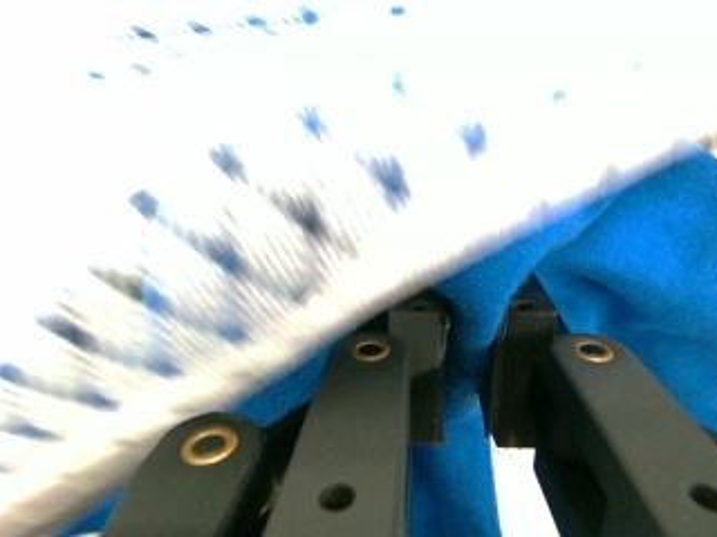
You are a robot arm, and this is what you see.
The depth of point (x=59, y=377) is 3.2 inches.
From the look of it, point (x=536, y=385) is 3.0 inches from the camera.
The direct distance between point (x=536, y=385) and point (x=527, y=392) works out to 0.2 inches.
